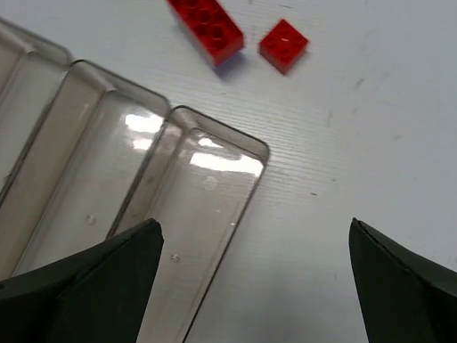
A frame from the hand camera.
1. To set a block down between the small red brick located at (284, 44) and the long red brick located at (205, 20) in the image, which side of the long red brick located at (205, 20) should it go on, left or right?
right
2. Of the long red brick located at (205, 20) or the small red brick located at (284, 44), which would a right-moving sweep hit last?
the small red brick
